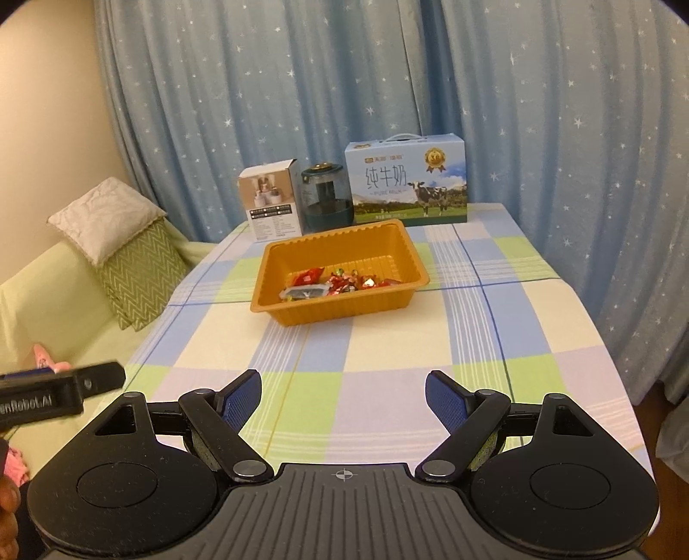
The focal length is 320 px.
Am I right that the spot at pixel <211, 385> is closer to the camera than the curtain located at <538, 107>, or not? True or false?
true
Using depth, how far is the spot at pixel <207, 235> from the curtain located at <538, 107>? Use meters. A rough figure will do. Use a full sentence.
Taking depth into account, the spot at pixel <207, 235> and the curtain located at <538, 107> are 1.45 m apart.
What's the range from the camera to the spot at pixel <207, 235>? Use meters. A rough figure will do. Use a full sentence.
From the viewpoint of this photo, the spot at pixel <207, 235> is 1.45 m away.
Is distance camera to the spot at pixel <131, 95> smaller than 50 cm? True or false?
false
